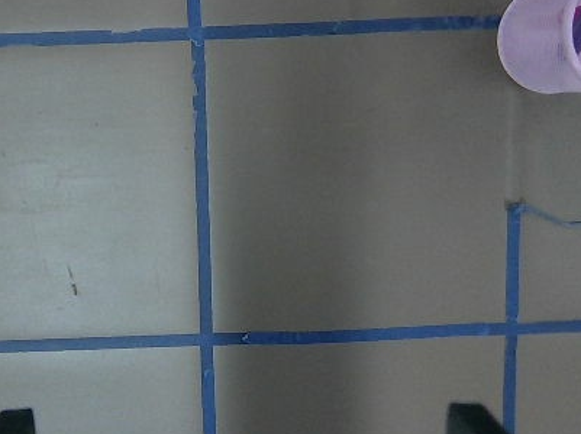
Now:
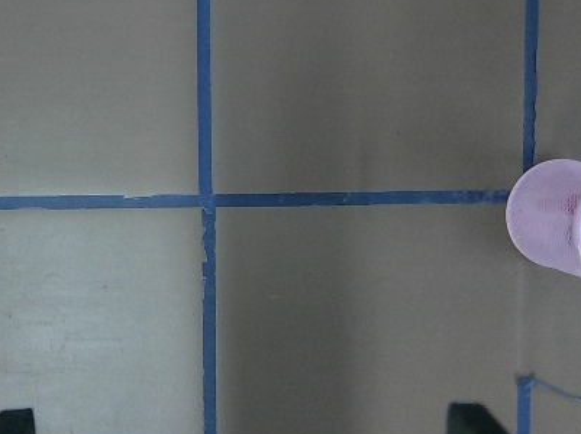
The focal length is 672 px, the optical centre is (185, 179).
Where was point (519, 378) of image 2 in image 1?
[509, 204]
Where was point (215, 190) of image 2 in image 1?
[203, 22]
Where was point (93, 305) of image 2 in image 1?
[85, 142]
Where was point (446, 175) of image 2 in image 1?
[437, 1]
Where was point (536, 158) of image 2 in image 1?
out of view
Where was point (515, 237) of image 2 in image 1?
[505, 62]
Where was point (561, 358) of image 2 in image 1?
[550, 183]
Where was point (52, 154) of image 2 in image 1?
out of view
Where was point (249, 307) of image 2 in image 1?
[241, 140]
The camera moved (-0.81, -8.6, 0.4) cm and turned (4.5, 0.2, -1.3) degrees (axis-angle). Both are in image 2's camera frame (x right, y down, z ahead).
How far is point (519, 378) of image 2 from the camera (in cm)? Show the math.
In image 1: (509, 204)
Lens distortion: small
Without the rotation = (509, 204) rotated by (-4.5, -0.2, 1.3) degrees = (507, 264)
Parallax in y = 264 - 378 = -114 px
Pixels from centre = 264 - 179 = 85 px
Depth = (focal length * move down - pixels from centre * move ahead) / parallax = (672 * (-8.6) - 85 * 0.4) / (-114) = (-5779.2 - 34) / (-114) = -5813.2 / (-114) = 51.0 cm
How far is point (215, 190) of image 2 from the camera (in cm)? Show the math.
In image 1: (203, 22)
Lens distortion: small
Without the rotation = (203, 22) rotated by (-4.5, -0.2, 1.3) degrees = (203, 77)
Parallax in y = 77 - 190 = -113 px
Pixels from centre = 77 - 179 = -102 px
Depth = (focal length * move down - pixels from centre * move ahead) / parallax = (672 * (-8.6) - (-102) * 0.4) / (-113) = (-5779.2 - (-40.8)) / (-113) = -5738.4 / (-113) = 50.8 cm
